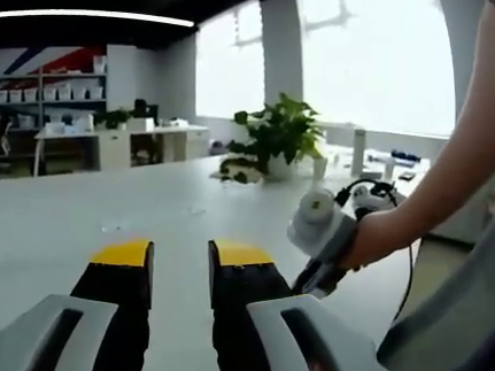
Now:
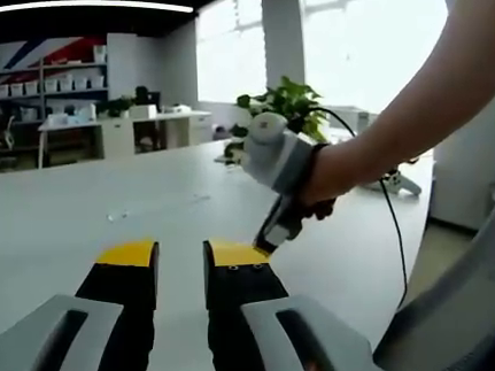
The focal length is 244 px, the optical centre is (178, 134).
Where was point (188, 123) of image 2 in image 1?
[186, 137]
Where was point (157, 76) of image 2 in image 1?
[156, 89]
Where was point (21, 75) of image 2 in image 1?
[20, 82]
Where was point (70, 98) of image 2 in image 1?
[68, 107]
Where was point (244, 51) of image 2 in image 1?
[242, 66]
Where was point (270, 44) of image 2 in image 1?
[269, 60]
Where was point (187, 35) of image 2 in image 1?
[187, 49]
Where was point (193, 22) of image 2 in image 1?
[193, 36]
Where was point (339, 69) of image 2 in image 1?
[337, 86]
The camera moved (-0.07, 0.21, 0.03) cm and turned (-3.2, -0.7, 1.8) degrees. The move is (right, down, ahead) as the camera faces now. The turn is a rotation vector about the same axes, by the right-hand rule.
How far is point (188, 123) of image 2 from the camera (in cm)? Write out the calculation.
In image 1: (186, 137)
Lens distortion: small
Corrected for the turn = (186, 137) rotated by (3.2, 0.7, -1.8) degrees = (189, 123)
Parallax in x = 189 - 188 = 1 px, too small to triangulate
Depth by eye ≈ 354.7 cm
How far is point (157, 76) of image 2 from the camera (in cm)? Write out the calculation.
In image 1: (156, 89)
Lens distortion: small
Corrected for the turn = (156, 89) rotated by (3.2, 0.7, -1.8) degrees = (157, 75)
Parallax in y = 75 - 76 = -1 px, too small to triangulate
Depth by eye ≈ 587.7 cm
